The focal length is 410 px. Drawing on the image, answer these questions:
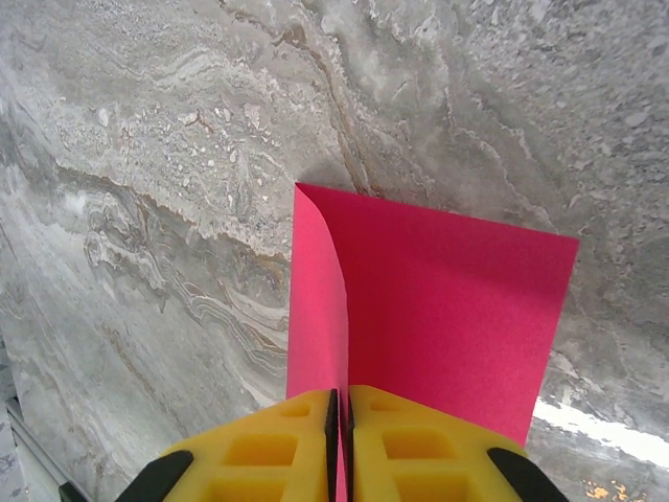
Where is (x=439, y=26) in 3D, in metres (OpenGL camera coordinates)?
(0.028, 0.061, -0.110)

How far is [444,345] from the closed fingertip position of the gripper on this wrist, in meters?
0.048

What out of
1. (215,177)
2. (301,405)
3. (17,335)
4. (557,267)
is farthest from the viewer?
(17,335)

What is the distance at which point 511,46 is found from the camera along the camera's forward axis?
0.329 feet

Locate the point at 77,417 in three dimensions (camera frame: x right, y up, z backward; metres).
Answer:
(-0.249, -0.160, -0.390)

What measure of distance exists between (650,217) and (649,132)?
19mm

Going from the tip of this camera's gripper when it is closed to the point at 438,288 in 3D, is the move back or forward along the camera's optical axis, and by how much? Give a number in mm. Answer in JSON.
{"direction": "forward", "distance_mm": 31}

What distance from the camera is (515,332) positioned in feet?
0.374

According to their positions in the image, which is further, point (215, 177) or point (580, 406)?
point (215, 177)

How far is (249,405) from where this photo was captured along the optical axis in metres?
0.205

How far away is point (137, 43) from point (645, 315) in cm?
22.9

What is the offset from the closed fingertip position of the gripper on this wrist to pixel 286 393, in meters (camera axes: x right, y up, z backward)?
(-0.023, -0.029, -0.090)

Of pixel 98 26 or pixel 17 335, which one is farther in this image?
pixel 17 335

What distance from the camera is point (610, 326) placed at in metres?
0.100

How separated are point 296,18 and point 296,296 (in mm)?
101

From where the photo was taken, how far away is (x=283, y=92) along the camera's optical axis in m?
0.148

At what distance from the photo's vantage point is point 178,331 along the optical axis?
232 millimetres

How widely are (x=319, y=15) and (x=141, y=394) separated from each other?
0.268 metres

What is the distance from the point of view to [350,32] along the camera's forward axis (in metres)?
0.126

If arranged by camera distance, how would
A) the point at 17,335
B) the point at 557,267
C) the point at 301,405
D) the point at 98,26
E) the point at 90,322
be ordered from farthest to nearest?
the point at 17,335 > the point at 90,322 > the point at 98,26 > the point at 557,267 > the point at 301,405

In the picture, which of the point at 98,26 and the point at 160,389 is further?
the point at 160,389

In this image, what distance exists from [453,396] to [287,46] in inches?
5.13

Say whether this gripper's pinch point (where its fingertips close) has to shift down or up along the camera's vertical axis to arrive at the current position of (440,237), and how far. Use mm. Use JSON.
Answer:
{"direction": "up", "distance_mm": 39}

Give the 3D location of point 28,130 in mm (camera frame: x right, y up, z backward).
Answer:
(-233, 92, -307)

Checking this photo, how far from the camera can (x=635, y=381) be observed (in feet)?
0.327

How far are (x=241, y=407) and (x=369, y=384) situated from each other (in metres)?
0.094

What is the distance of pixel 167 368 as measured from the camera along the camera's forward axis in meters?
0.251
